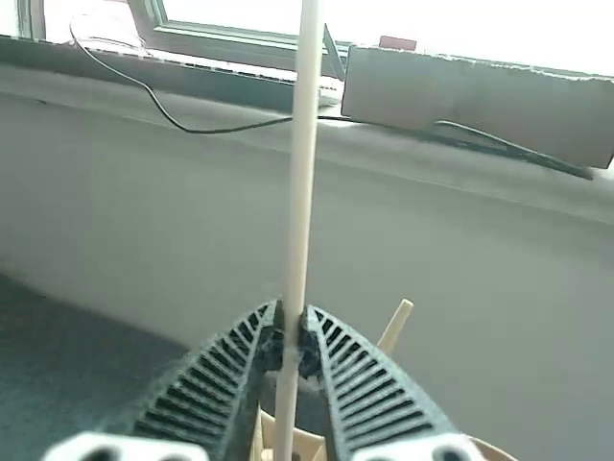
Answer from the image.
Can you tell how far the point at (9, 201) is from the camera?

52.1 cm

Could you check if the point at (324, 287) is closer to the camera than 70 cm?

Yes

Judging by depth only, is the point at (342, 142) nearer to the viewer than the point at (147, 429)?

No

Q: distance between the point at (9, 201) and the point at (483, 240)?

53.5 cm

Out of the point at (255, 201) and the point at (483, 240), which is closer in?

The point at (483, 240)

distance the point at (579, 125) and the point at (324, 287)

23.6 cm

